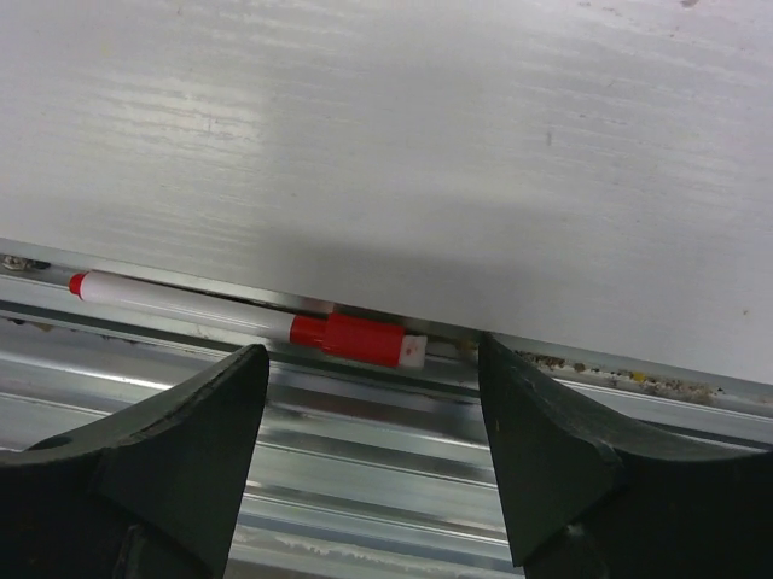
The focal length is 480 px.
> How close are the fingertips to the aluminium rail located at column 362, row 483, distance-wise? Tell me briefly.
The fingertips are 0.049 meters from the aluminium rail located at column 362, row 483.
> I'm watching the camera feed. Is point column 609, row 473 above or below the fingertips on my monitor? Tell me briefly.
Point column 609, row 473 appears below the fingertips in the photo.
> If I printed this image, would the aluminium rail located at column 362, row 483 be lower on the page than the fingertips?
Yes.
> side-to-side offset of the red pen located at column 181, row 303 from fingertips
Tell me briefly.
Should be 0.055 meters to the left.
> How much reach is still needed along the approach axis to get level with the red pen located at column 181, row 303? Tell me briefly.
0.006 meters or so.
